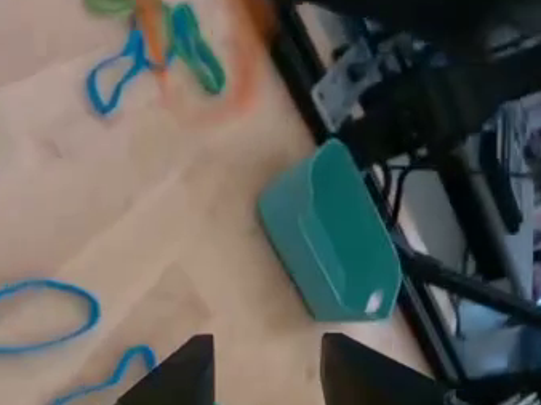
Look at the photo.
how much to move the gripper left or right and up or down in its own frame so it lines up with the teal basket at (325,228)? 9.5cm to the right / 7.8cm down.
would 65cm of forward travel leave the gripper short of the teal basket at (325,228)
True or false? False.
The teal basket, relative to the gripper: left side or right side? Right.
